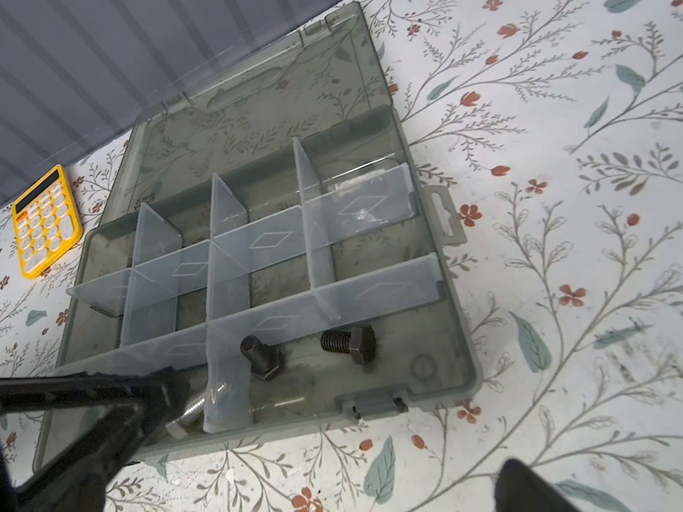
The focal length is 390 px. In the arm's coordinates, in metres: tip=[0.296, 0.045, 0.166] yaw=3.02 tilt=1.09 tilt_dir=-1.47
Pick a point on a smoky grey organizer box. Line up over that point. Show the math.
Smoky grey organizer box: pixel (276, 231)
Going straight down, the gripper lands at: (410, 507)
Offset right in the image ≈ -0.064 m
Offset up in the image ≈ 0.161 m
Image right, in the arm's axes = (cos(yaw), sin(yaw)) = (cos(3.02), sin(3.02)) = (-0.993, 0.121)
Image up, in the arm's axes = (-sin(yaw), cos(yaw)) = (-0.121, -0.993)
Move = offset right × image right + offset up × image up = -0.064 × (-0.993, 0.121) + 0.161 × (-0.121, -0.993) = (0.044, -0.168) m
Goal = tip + move = (0.296, 0.045) + (0.044, -0.168) = (0.340, -0.123) m
Length of the move = √(0.044² + (-0.168)²) = 0.174 m
Lined up before the move (within 0.02 m)? 0.174 ≥ 0.02, so no
